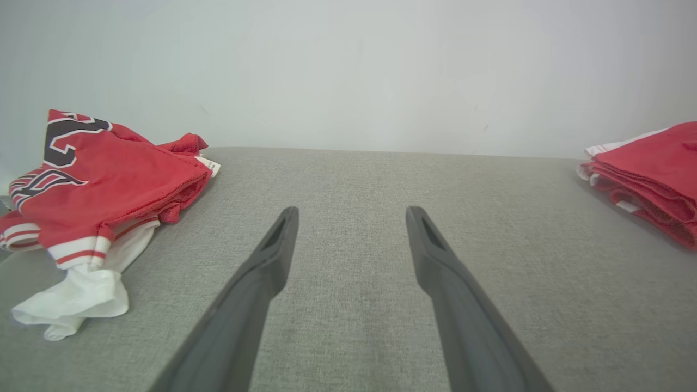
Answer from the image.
Give an estimate of the distance between the surface at column 463, row 222 and the surface at column 497, row 120.

About 397mm

Could you tell me how far apart the surface at column 428, row 135 and the surface at column 336, row 308 really are?

About 468mm

Which of these is closer to the viewer: the surface at column 497, row 120 or the surface at column 609, row 341?

The surface at column 609, row 341

From where this photo was taken, how far away is the surface at column 336, row 308?

About 176mm

